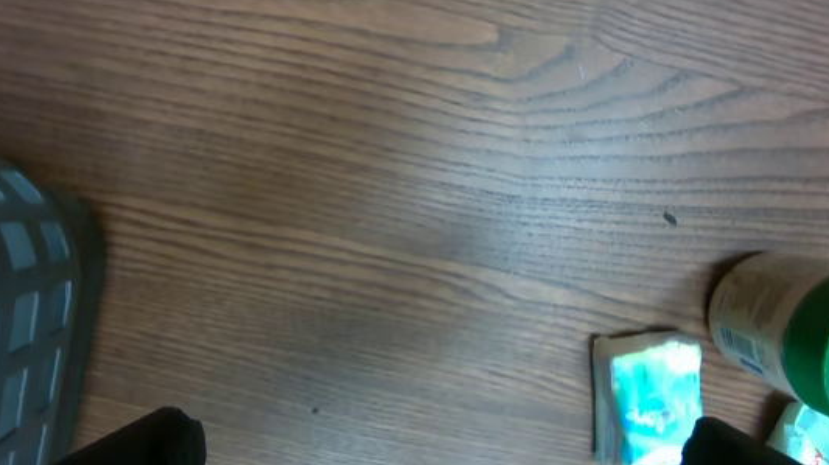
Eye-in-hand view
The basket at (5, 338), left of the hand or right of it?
Left
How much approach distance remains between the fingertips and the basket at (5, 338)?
Around 7.8 centimetres
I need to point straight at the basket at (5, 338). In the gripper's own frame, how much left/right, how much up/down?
15.6 centimetres to the left / 3.2 centimetres down
